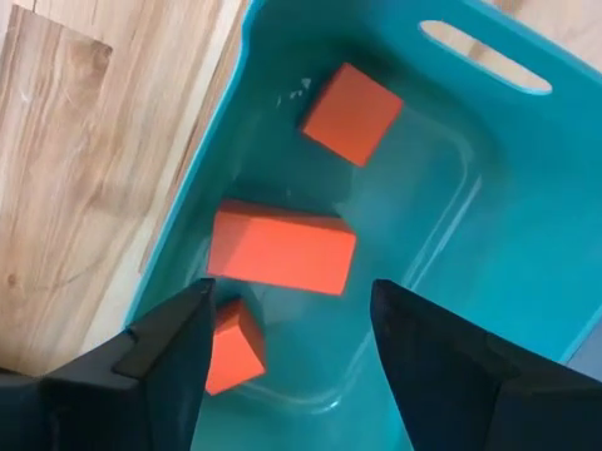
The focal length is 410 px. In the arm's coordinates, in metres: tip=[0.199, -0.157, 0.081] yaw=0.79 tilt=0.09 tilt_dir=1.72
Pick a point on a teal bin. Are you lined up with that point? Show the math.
Teal bin: at (499, 206)
Where the gripper would land: (280, 233)
Gap right in the image ≈ 0.105 m
Gap up in the image ≈ 0.007 m
Image right, in the arm's axes = (cos(yaw), sin(yaw)) = (cos(0.79), sin(0.79)) = (0.704, 0.710)
Image up, in the arm's axes = (-sin(yaw), cos(yaw)) = (-0.710, 0.704)
Move = gap right × image right + gap up × image up = 0.105 × (0.704, 0.710) + 0.007 × (-0.710, 0.704) = (0.069, 0.079) m
Goal = tip + move = (0.199, -0.157) + (0.069, 0.079) = (0.268, -0.078) m
Length of the move = √(0.069² + 0.079²) = 0.105 m
Lined up (within 0.02 m)? 0.105 ≥ 0.02, so no
